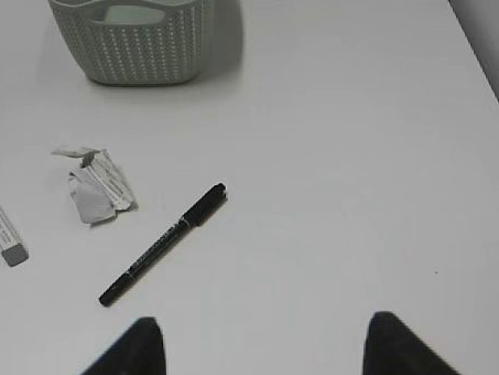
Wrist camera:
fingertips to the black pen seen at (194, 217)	31.6 centimetres
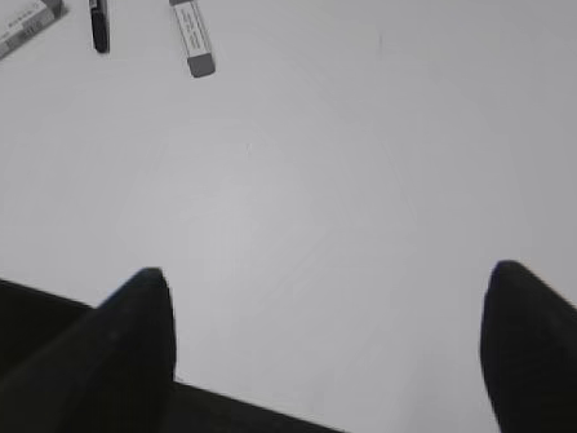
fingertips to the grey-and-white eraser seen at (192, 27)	32.5 centimetres
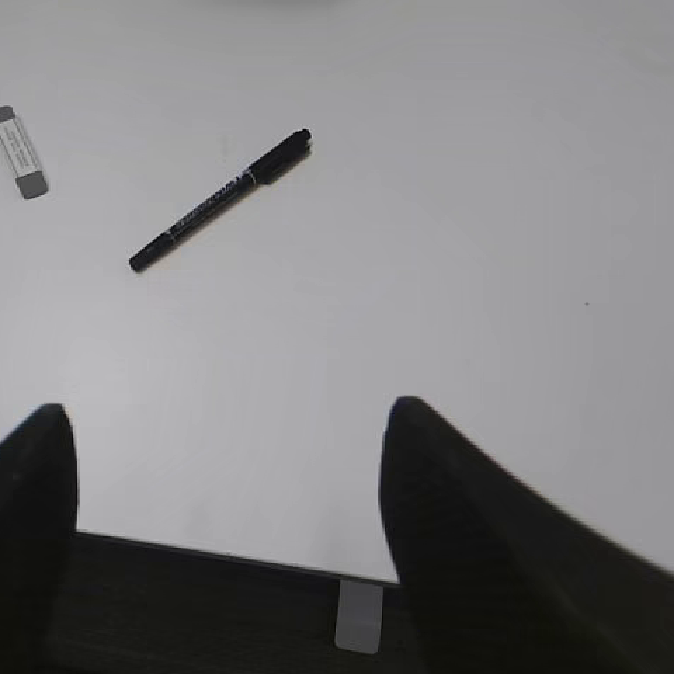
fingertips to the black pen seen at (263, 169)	30.2 centimetres
